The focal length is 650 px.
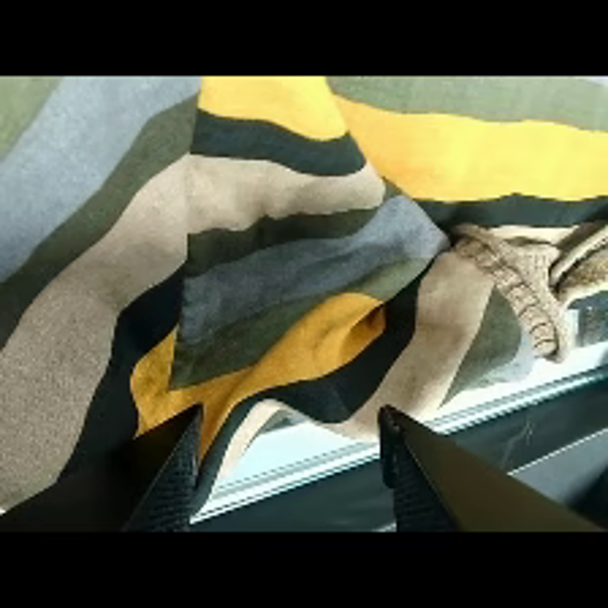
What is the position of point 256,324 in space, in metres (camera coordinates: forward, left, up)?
(0.202, 0.008, -0.003)

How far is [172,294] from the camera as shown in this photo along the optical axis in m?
0.184

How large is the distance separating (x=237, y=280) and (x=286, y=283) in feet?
0.054

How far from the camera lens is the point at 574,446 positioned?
0.389 m

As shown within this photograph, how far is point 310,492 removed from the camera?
0.949 feet

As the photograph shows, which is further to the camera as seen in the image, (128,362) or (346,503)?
(346,503)

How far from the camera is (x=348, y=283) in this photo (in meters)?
0.210

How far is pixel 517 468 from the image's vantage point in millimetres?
355

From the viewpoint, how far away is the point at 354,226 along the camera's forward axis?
20.6 cm

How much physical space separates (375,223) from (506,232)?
77 millimetres

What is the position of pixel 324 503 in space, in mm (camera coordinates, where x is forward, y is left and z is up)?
(284, -18, -82)

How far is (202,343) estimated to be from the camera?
198 millimetres

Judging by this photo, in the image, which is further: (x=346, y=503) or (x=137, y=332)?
(x=346, y=503)

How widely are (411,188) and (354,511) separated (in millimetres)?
142

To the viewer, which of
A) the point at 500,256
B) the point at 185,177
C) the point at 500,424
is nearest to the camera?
the point at 185,177

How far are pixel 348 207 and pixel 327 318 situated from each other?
0.035 meters

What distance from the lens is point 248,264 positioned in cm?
19.5

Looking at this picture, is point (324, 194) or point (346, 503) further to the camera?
point (346, 503)

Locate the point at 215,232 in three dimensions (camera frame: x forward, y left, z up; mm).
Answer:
(181, 19, 23)

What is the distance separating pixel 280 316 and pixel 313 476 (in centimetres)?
11.8

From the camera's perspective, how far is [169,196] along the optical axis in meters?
0.166

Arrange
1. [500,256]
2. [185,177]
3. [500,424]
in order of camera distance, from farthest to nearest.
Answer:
[500,424] > [500,256] > [185,177]
